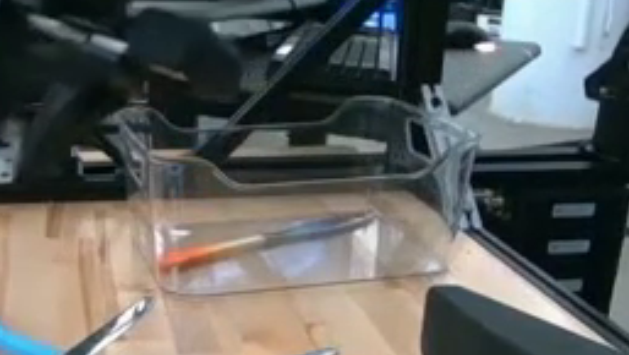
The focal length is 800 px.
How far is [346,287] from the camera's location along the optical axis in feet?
1.888

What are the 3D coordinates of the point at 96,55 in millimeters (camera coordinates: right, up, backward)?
(-105, 59, -370)

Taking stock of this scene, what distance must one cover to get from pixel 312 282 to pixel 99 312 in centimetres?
15.9

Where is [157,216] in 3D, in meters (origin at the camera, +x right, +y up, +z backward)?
(-0.111, -0.027, -0.548)

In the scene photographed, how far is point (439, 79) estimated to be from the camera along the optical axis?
0.760m

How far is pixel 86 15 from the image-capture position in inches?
14.62

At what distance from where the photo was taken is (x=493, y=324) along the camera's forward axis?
9.8 centimetres

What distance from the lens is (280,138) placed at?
0.677 metres

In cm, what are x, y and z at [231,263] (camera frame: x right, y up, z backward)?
(-6.1, -6.1, -57.1)

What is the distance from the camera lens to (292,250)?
58.7 centimetres

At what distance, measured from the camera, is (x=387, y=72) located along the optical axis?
2.595ft

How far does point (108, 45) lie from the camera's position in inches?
14.55

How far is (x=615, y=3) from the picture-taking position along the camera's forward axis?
12.570ft

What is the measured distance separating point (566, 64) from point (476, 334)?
156.13 inches

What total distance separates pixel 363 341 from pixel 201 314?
0.105 m
